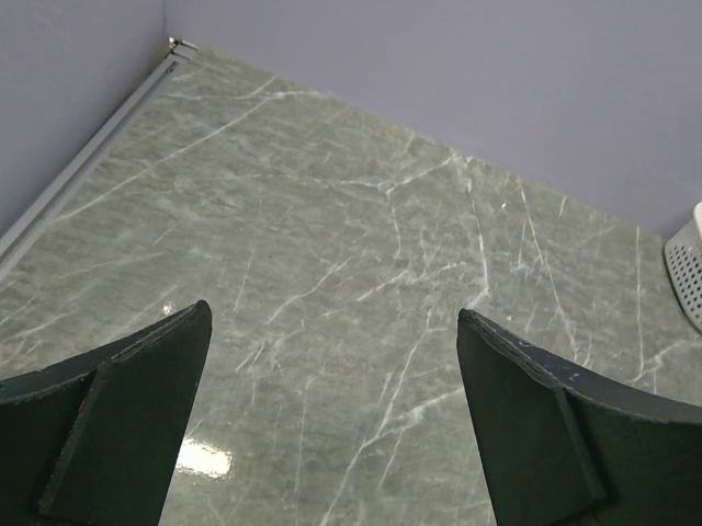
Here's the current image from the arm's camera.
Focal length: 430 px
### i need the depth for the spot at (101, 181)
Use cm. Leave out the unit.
44.9

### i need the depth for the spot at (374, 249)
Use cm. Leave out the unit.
51.6

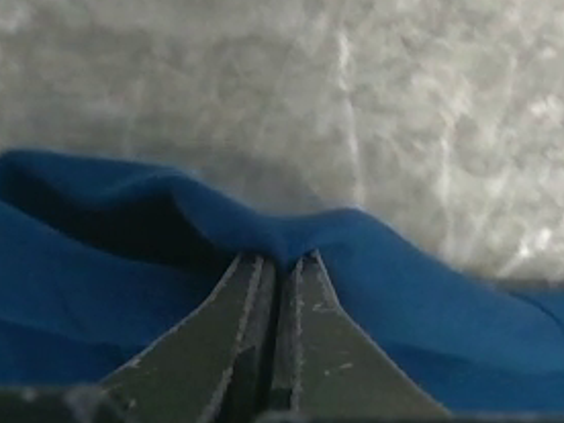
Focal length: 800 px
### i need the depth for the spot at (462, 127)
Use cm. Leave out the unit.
26.0

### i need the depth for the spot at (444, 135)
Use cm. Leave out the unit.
25.8

